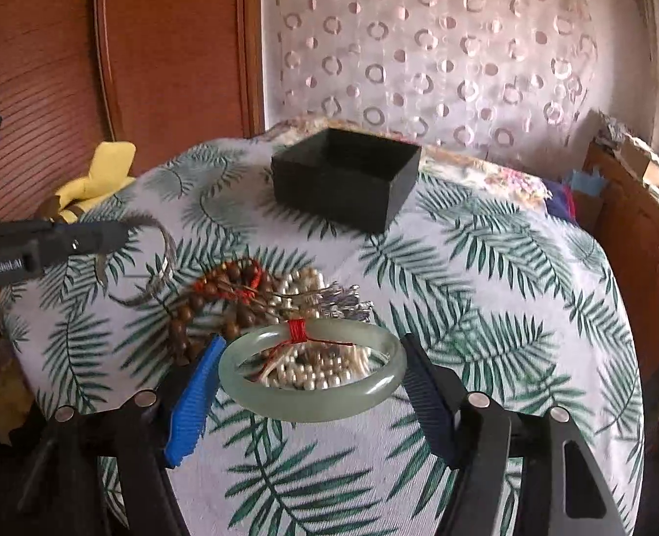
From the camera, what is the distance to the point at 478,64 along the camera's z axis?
55.95 inches

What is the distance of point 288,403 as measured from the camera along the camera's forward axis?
7.9 centimetres

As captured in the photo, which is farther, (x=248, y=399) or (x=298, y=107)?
(x=298, y=107)

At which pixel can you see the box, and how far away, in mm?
(346,177), 260 mm

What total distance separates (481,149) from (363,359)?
2.083 meters

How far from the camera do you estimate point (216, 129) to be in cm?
114.7

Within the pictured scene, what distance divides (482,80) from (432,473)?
6.874 feet

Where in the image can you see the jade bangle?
(313, 373)

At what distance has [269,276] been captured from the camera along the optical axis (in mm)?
227

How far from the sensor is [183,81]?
2.872 feet

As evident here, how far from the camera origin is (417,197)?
0.345 meters

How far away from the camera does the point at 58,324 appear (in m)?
0.186

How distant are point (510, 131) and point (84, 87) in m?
2.235

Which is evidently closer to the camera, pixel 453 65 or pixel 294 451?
pixel 294 451

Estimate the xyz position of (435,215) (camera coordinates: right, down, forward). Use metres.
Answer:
(0.118, -0.058, 0.319)

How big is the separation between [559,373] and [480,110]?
78.69 inches

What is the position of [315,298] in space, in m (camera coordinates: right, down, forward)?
(-0.010, 0.022, 0.213)

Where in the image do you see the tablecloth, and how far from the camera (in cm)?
(509,315), 21.5 cm

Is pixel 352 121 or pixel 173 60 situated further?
pixel 352 121

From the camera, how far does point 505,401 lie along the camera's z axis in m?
0.161
